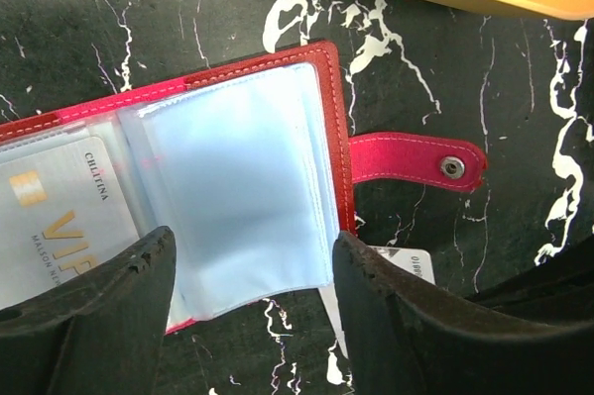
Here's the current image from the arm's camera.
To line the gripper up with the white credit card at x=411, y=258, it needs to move 61 millimeters to the right.
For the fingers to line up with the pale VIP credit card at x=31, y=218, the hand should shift 74 millimeters to the left.
